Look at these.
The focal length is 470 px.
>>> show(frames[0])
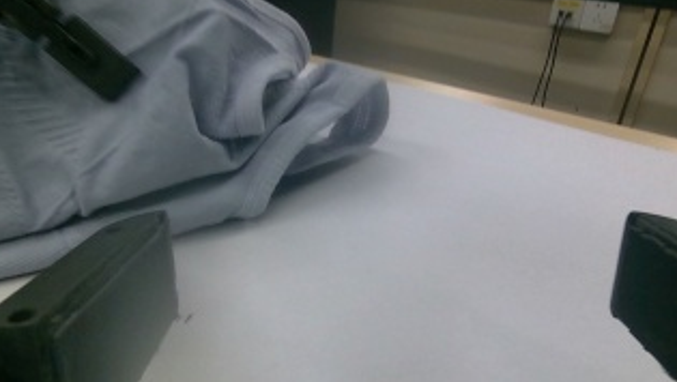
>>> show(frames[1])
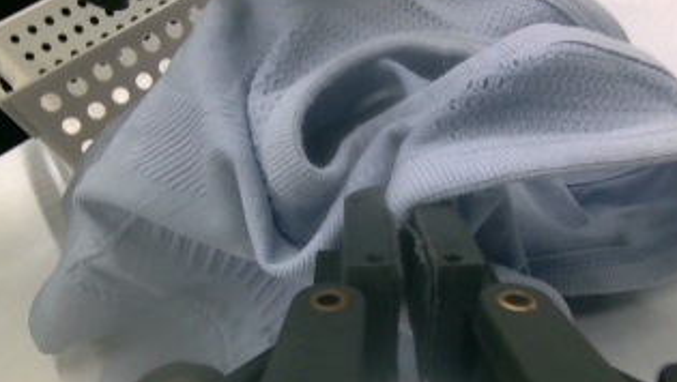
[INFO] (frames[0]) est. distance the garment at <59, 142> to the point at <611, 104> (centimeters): 145.9
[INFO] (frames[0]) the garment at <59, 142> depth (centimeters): 23.7
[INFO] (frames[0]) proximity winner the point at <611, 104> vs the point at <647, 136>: point at <647, 136>
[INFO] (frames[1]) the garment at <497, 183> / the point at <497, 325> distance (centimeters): 3.8
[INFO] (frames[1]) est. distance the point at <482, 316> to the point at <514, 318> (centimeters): 0.5
